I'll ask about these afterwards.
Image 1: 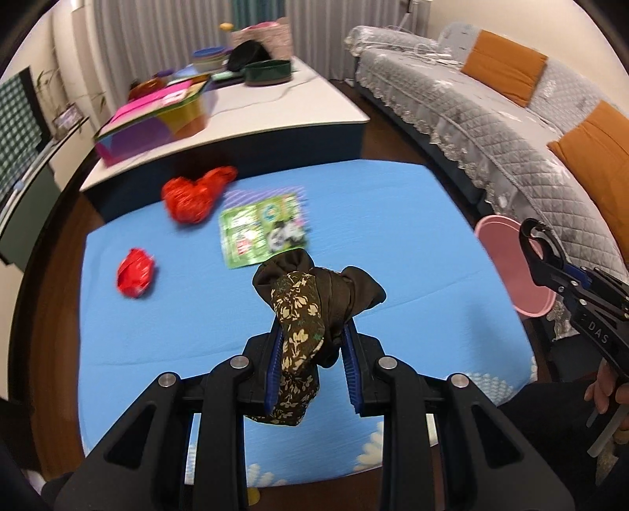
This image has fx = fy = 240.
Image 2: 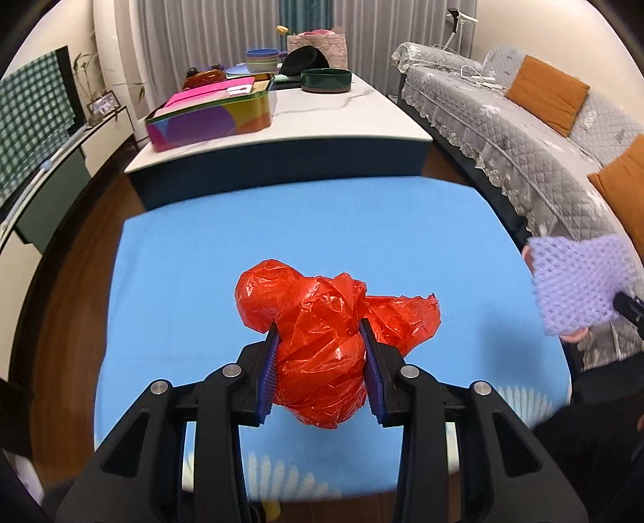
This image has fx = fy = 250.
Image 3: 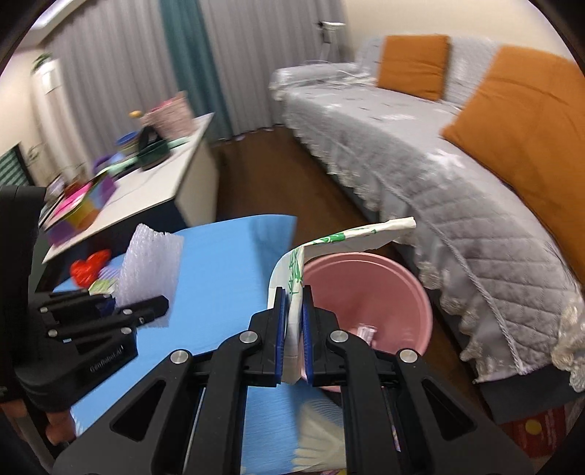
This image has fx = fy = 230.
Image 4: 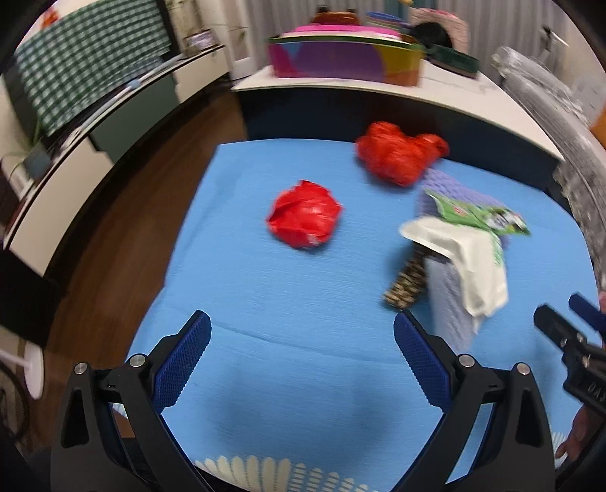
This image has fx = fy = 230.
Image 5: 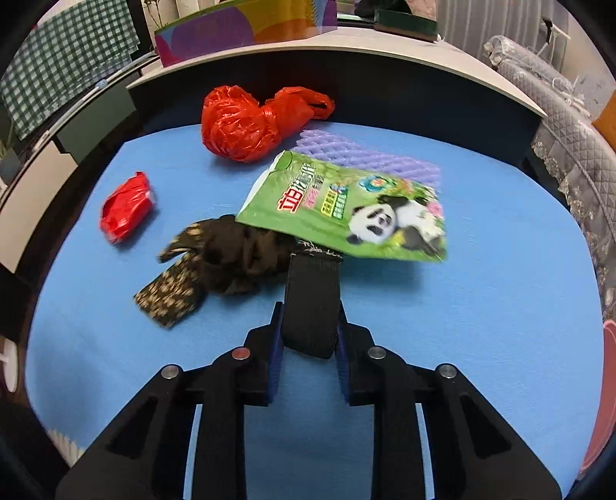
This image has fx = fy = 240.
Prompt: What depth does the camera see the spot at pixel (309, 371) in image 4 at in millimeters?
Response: 181

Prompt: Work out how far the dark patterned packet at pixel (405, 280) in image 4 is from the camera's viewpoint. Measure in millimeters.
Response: 202

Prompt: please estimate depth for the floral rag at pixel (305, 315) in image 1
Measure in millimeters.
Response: 85

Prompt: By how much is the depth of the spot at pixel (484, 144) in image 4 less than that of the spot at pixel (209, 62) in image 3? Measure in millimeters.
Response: 1198

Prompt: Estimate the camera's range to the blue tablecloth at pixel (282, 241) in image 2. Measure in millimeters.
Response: 357

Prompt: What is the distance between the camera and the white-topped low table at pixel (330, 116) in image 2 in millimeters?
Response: 425

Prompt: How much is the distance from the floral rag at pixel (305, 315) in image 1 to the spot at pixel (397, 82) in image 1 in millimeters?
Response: 1335

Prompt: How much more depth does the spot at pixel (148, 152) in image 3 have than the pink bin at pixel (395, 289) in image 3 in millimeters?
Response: 212

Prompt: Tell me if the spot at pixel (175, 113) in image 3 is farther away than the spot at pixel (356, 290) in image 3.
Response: Yes

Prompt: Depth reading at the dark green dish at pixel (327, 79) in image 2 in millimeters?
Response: 521

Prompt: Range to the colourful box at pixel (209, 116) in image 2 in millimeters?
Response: 339

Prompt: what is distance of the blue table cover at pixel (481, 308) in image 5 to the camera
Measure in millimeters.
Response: 129

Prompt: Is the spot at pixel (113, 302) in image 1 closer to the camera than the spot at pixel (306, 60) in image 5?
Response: No

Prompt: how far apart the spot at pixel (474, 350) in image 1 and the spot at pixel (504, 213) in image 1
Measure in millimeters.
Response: 578

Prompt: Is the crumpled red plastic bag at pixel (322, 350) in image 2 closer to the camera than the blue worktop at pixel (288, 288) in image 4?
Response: Yes

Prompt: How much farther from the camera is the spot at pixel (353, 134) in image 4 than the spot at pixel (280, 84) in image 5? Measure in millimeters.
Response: 117

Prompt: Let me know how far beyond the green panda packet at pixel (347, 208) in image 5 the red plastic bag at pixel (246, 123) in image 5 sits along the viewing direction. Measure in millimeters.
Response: 42

